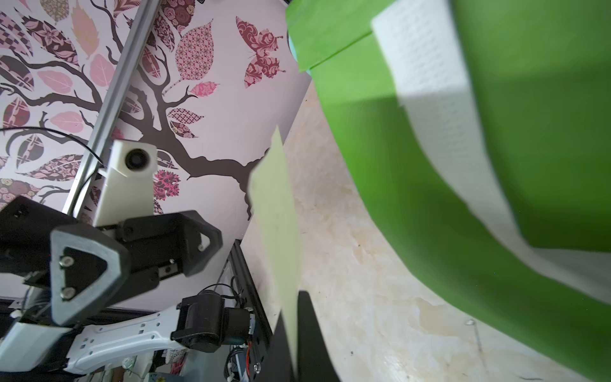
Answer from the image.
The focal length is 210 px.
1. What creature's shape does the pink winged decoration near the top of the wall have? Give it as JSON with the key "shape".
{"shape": "butterfly"}
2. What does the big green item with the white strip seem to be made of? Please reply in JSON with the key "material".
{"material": "fabric"}
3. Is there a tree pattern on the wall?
Yes, the wall is decorated with a tree pattern.
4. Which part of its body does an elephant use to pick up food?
An elephant uses its trunk to pick up food.
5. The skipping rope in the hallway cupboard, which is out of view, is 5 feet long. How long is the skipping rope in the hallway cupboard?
5 feet
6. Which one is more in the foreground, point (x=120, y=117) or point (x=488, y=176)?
The nearer one is point (x=488, y=176).
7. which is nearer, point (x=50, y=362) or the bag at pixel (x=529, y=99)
It looks like the bag at pixel (x=529, y=99) is nearer.
